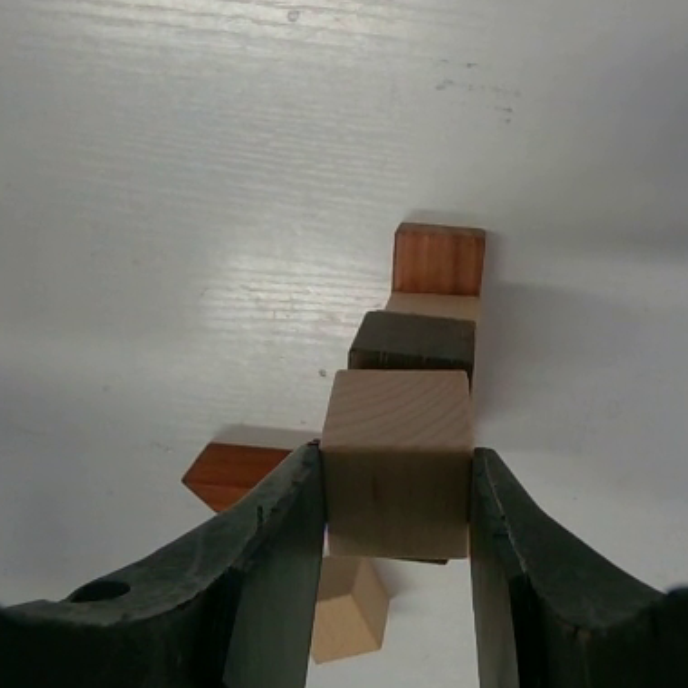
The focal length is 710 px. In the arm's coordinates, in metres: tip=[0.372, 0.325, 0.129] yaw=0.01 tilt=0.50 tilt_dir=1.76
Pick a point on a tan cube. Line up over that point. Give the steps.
Tan cube: pixel (399, 426)
Where the gripper would land: (398, 464)
Gap right in the picture ≈ 0.000 m
Gap up in the picture ≈ 0.009 m
Picture right, in the arm's axes = (cos(yaw), sin(yaw)) = (cos(0.01), sin(0.01)) = (1.000, 0.010)
Picture up, in the arm's axes = (-sin(yaw), cos(yaw)) = (-0.010, 1.000)
Move = gap right · picture right + gap up · picture up = 0.000 · (1.000, 0.010) + 0.009 · (-0.010, 1.000) = (0.000, 0.009) m
New position = tip + move = (0.372, 0.325) + (0.000, 0.009) = (0.372, 0.334) m
Distance to move = √(0.000² + 0.009²) = 0.009 m
Lined up already (within 0.02 m)? 0.009 < 0.02, so yes
